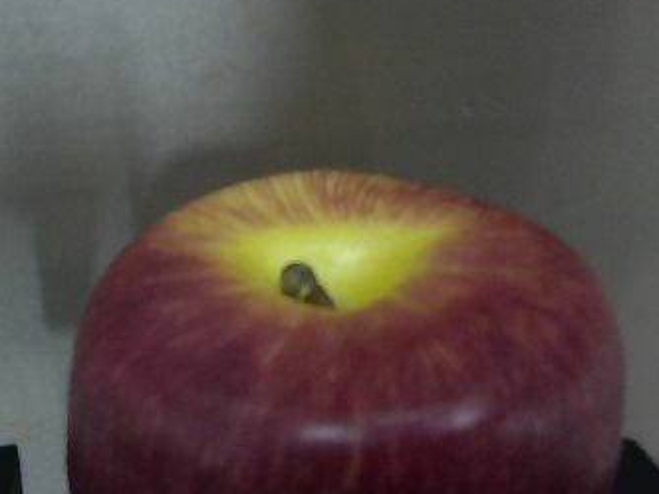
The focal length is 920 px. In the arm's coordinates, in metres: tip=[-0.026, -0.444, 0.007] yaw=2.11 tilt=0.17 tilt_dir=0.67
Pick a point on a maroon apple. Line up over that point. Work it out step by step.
Maroon apple: at (346, 377)
Spot straight below the gripper: (289, 410)
Offset right in the picture ≈ 0.001 m
Offset up in the picture ≈ 0.043 m
Picture right, in the arm's axes = (cos(yaw), sin(yaw)) = (cos(2.11), sin(2.11)) = (-0.513, 0.858)
Picture up, in the arm's axes = (-sin(yaw), cos(yaw)) = (-0.858, -0.513)
Move = offset right * picture right + offset up * picture up = 0.001 * (-0.513, 0.858) + 0.043 * (-0.858, -0.513) = (-0.037, -0.021) m
Goal = tip + move = (-0.026, -0.444) + (-0.037, -0.021) = (-0.063, -0.465) m
Length of the move = sqrt((-0.037)^2 + (-0.021)^2) = 0.043 m
Lined up before the move (within 0.02 m)? 0.043 >= 0.02, so no
